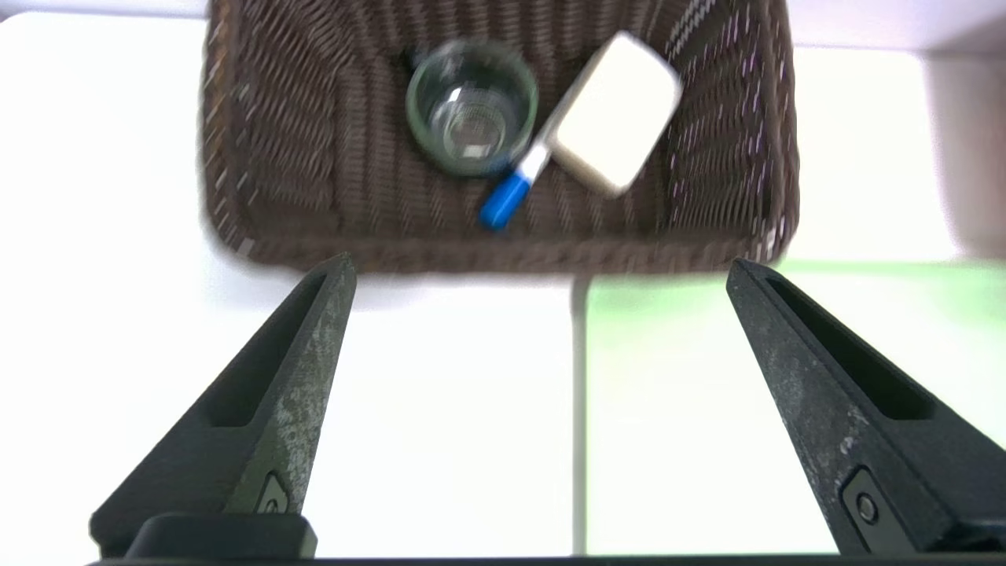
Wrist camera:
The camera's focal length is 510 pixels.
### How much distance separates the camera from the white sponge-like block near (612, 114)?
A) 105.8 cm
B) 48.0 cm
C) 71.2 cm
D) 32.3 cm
D

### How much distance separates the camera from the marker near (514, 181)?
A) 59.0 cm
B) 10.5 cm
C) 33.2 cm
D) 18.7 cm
C

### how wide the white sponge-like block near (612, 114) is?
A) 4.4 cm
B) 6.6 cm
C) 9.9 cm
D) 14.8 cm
B

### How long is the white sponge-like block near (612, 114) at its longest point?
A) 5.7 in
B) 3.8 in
B

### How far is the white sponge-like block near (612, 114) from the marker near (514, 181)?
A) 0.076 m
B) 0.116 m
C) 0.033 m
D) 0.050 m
A

